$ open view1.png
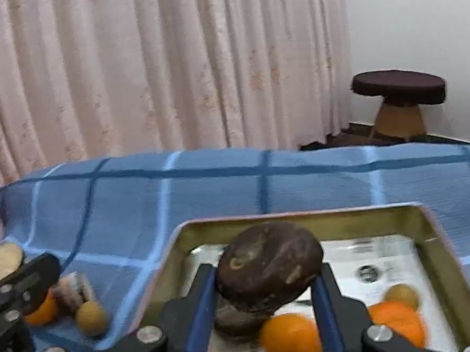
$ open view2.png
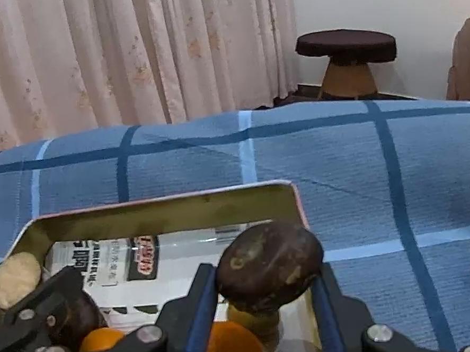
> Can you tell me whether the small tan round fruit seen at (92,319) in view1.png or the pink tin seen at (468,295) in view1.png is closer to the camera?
the pink tin
